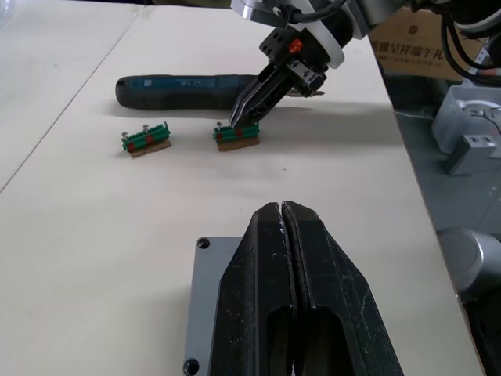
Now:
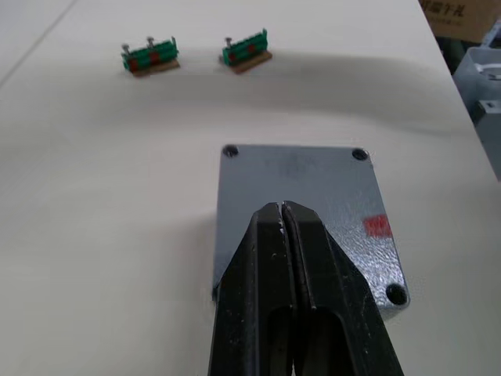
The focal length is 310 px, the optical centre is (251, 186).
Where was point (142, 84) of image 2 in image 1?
[138, 164]
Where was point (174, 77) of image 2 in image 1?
[166, 155]
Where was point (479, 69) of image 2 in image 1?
[461, 105]
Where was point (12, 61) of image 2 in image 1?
[27, 144]
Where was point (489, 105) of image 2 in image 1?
[473, 139]
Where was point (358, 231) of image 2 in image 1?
hidden
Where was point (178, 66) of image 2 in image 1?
[170, 145]
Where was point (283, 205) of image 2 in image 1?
on the gripper
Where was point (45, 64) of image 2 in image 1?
[54, 147]
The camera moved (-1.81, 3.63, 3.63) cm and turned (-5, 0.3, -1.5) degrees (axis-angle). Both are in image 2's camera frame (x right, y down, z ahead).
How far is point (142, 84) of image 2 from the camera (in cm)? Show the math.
Same point in image 1: (138, 164)
Lens distortion: small
Corrected for the turn = (138, 164) rotated by (5, -0.3, 1.5) degrees = (136, 133)
Shift in y = 133 - 84 = 49 px
Pixels from centre = 133 - 186 = -53 px
Depth = (focal length * move down - pixels from centre * move ahead) / shift = (310 * 3.63 - (-53) * 3.63) / 49 = (1125.3 - (-192.39)) / 49 = 1317.69 / 49 = 26.9 cm
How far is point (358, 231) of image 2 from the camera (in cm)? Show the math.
Same point in image 1: hidden, so can't triangulate
Depth by eye ≈ 12.5 cm
